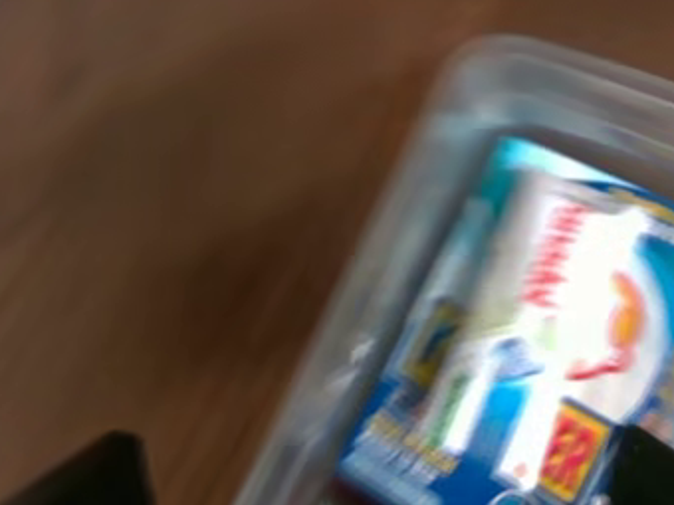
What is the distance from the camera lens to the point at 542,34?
0.33m

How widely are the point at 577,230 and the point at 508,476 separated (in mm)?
101

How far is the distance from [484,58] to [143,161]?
0.776 ft

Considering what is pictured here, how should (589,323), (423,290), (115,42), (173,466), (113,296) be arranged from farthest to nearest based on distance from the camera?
(115,42)
(113,296)
(173,466)
(423,290)
(589,323)

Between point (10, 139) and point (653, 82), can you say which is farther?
point (10, 139)

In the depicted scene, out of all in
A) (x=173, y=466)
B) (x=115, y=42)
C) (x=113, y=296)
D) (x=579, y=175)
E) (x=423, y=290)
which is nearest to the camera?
(x=579, y=175)

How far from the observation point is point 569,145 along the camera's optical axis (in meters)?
0.29

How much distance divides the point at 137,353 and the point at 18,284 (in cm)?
10.0

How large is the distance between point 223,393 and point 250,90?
17.4 cm

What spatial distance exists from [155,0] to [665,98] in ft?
1.06

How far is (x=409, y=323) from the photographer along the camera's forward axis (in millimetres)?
292

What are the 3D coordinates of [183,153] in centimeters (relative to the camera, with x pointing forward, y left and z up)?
(38.7, 9.1, 6.0)

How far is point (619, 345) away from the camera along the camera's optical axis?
0.26 meters

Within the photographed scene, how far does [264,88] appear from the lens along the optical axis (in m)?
0.38

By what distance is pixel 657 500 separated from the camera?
3.02 inches

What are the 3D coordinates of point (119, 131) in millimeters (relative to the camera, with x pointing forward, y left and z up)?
(406, 135, 76)

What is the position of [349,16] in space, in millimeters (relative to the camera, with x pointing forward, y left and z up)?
(368, -8, 136)

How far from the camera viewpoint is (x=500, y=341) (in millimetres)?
246

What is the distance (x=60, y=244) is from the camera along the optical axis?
1.326 feet

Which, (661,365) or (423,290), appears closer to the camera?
(661,365)

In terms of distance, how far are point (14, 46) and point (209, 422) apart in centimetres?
29.7

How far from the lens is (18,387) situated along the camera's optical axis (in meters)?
0.40

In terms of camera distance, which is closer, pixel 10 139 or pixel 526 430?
pixel 526 430
